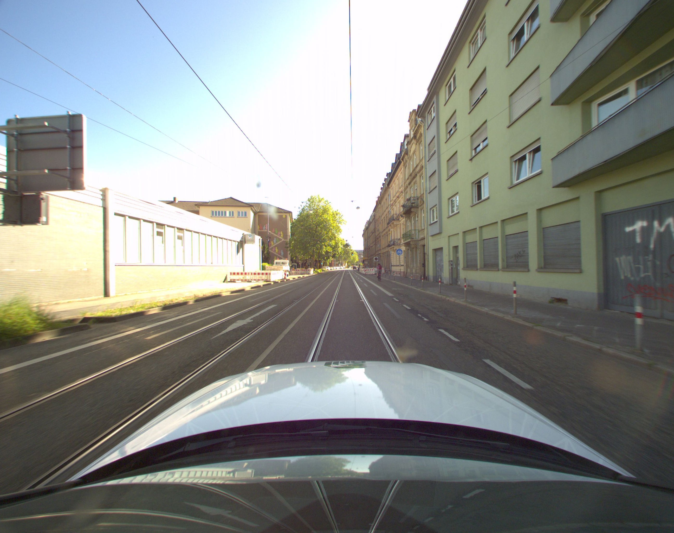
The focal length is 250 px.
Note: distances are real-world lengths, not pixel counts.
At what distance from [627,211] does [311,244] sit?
4869 cm

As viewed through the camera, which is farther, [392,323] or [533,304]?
[533,304]

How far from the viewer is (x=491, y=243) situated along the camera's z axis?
526 inches

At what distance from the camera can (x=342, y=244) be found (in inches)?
2647

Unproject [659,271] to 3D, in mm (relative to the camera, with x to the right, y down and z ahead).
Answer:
(7842, 144, 6217)

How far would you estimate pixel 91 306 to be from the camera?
9.96 m

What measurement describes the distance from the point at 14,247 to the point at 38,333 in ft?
22.4

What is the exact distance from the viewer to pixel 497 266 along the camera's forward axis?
12882mm

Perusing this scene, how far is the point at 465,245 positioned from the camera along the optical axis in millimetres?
16192

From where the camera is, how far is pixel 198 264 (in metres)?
21.2

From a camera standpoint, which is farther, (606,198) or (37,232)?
(37,232)

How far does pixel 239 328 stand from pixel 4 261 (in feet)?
34.1

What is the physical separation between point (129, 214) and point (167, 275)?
4821mm

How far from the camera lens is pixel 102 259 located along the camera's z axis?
12965 mm

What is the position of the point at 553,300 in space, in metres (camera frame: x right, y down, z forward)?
(7.77, 1.29, 9.26)

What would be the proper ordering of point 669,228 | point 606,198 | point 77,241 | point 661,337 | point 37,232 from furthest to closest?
point 77,241 → point 37,232 → point 606,198 → point 669,228 → point 661,337

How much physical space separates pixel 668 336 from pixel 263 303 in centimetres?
1136

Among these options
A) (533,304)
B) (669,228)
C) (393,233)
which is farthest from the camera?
(393,233)

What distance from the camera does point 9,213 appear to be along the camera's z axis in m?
9.34

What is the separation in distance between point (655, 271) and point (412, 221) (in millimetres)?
23101

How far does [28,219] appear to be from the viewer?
28.7ft

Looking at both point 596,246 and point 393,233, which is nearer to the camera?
point 596,246

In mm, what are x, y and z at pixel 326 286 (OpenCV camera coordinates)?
(-1182, 1640, 19526)
